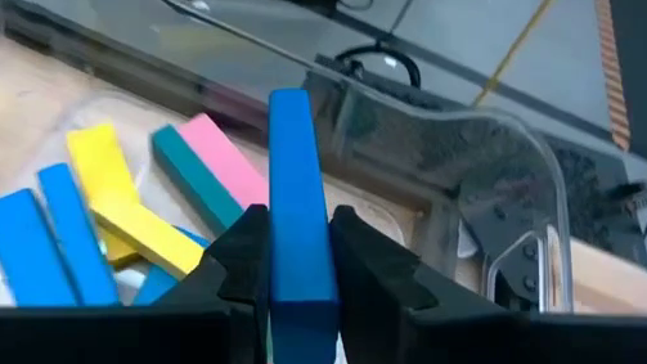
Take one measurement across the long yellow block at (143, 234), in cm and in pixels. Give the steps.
Actual size ≈ 1.7 cm
Opposite edges: (135, 247), (156, 216)
Apparent size = sqrt((156 - 135)^2 + (247 - 216)^2) = 37 px
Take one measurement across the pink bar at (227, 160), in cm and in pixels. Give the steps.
Actual size ≈ 2.0 cm
Opposite edges: (213, 174), (238, 151)
Apparent size = sqrt((238 - 213)^2 + (174 - 151)^2) = 34 px
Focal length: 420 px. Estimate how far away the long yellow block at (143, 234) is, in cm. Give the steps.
Distance = focal length * actual size / apparent size = 420 * 1.7 / 37 = 19.3 cm
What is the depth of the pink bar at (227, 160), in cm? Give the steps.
Distance = focal length * actual size / apparent size = 420 * 2.0 / 34 = 24.7 cm
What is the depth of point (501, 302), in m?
0.233
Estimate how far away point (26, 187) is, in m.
0.227
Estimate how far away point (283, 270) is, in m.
0.089
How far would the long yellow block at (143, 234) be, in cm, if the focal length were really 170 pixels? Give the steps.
Distance = focal length * actual size / apparent size = 170 * 1.7 / 37 = 7.8 cm
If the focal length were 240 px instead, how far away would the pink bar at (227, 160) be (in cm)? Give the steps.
Distance = focal length * actual size / apparent size = 240 * 2.0 / 34 = 14.1 cm
